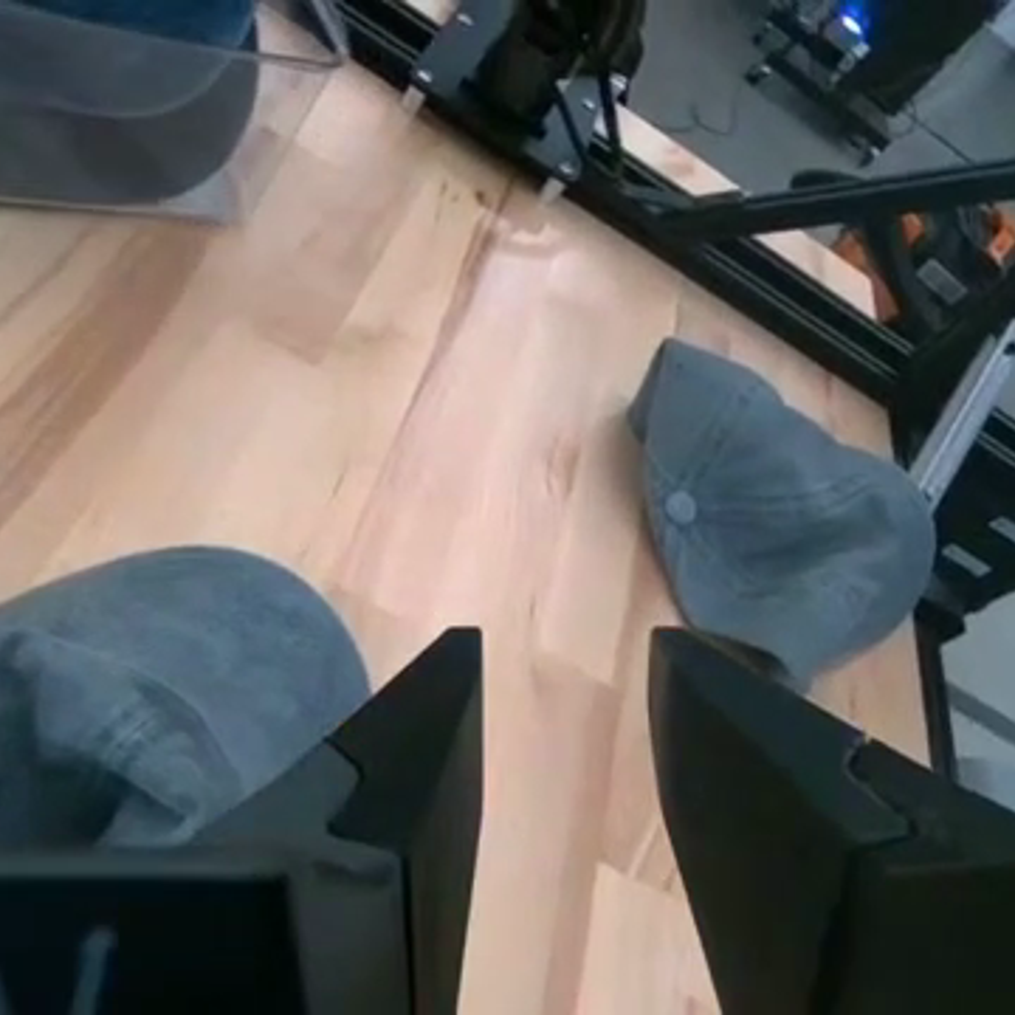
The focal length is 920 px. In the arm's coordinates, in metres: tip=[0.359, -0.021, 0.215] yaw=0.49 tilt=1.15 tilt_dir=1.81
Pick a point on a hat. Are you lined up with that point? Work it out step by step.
Hat: pixel (1, 740)
Going straight down, the gripper lands: below the image
Offset right in the image ≈ -0.062 m
Offset up in the image ≈ 0.054 m
Image right, in the arm's axes = (cos(yaw), sin(yaw)) = (cos(0.49), sin(0.49)) = (0.882, 0.471)
Image up, in the arm's axes = (-sin(yaw), cos(yaw)) = (-0.471, 0.882)
Move = offset right * image right + offset up * image up = -0.062 * (0.882, 0.471) + 0.054 * (-0.471, 0.882) = (-0.080, 0.018) m
New position = tip + move = (0.359, -0.021) + (-0.080, 0.018) = (0.279, -0.003) m
Distance to move = sqrt((-0.080)^2 + 0.018^2) = 0.082 m
Lined up (within 0.02 m)? 0.082 >= 0.02, so no
